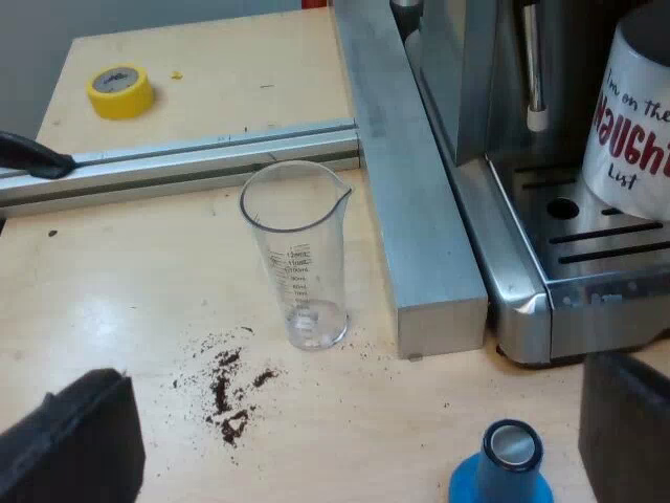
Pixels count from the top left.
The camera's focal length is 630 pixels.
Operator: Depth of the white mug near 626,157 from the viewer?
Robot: 34.9 cm
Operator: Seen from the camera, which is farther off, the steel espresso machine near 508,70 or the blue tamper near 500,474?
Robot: The steel espresso machine
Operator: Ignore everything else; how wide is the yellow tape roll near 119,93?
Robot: 5.5 cm
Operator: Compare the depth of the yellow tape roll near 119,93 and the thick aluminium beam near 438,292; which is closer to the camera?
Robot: The thick aluminium beam
